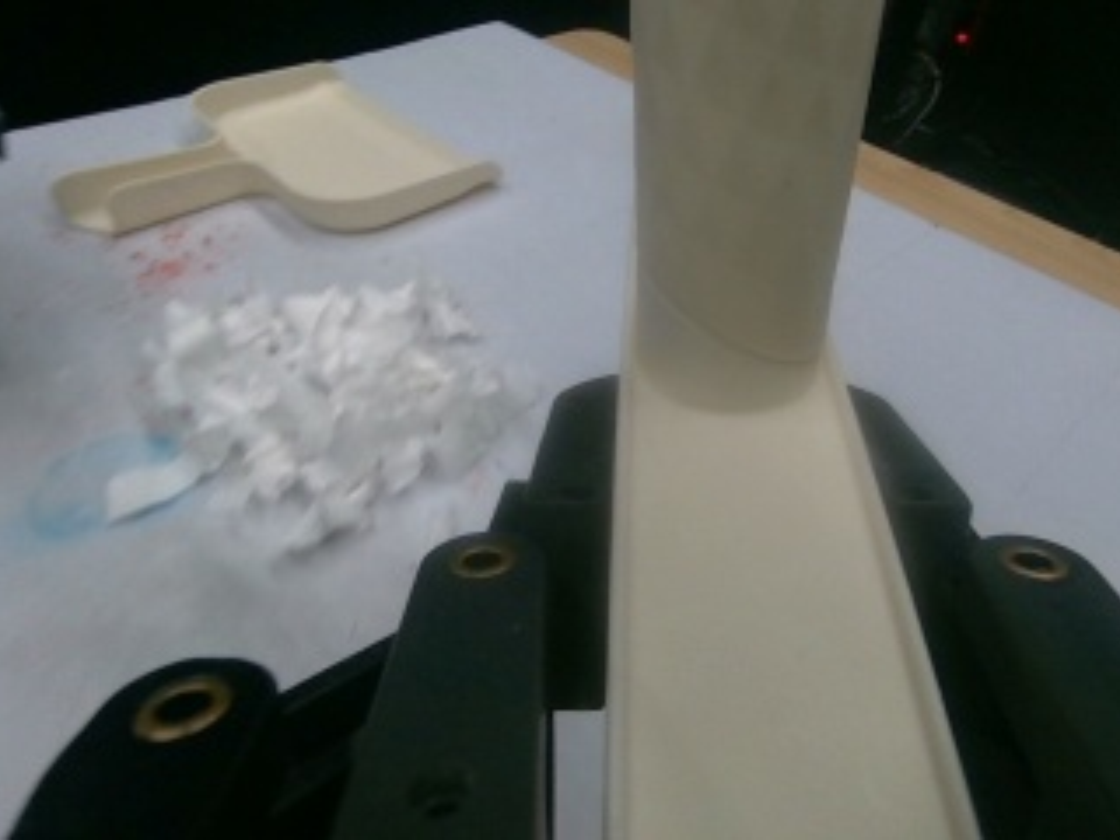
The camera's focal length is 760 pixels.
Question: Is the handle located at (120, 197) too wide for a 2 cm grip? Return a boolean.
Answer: true

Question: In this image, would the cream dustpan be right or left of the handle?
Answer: right

